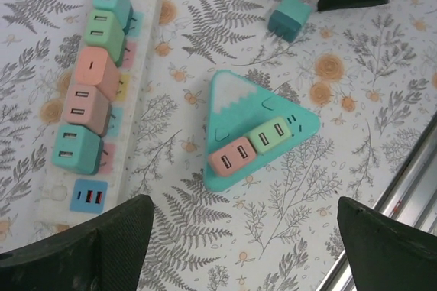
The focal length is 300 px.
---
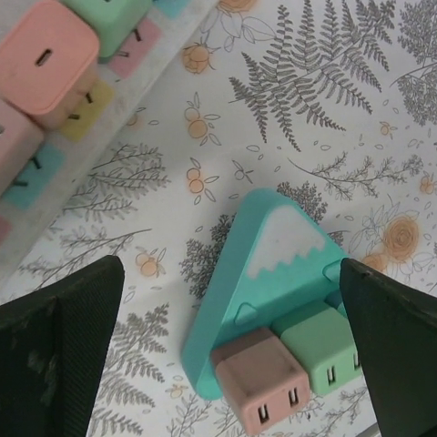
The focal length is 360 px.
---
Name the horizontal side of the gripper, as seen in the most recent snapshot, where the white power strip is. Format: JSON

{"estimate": "left"}

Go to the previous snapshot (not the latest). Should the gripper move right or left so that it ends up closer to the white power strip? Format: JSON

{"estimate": "left"}

